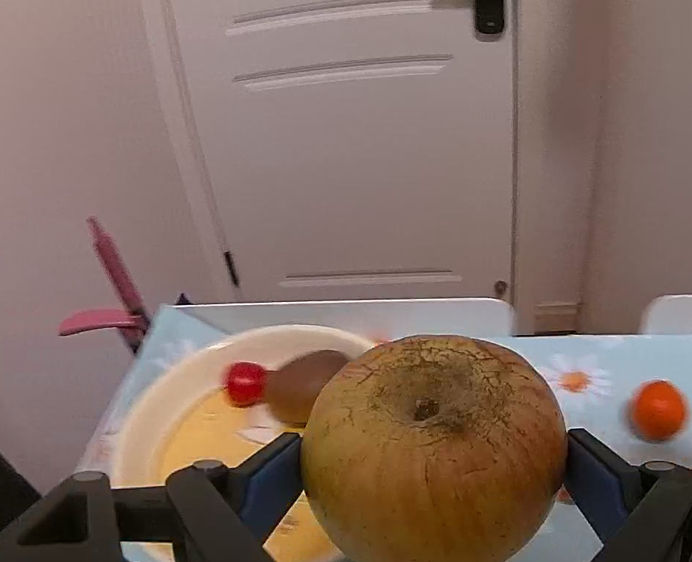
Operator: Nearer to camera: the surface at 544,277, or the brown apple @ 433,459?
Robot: the brown apple @ 433,459
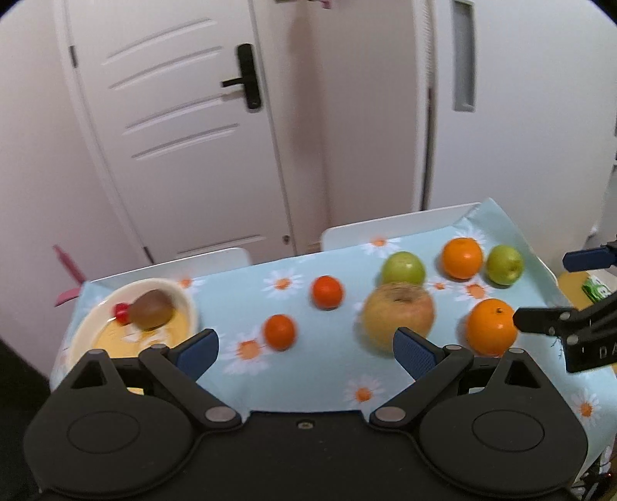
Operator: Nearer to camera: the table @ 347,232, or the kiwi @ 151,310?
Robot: the kiwi
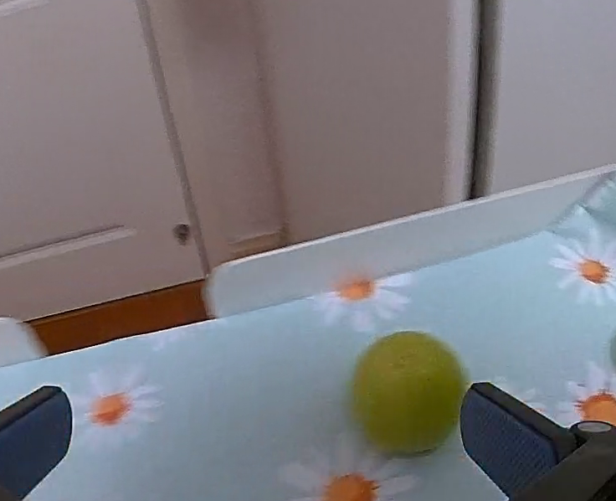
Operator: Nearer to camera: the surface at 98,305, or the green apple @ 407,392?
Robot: the green apple @ 407,392
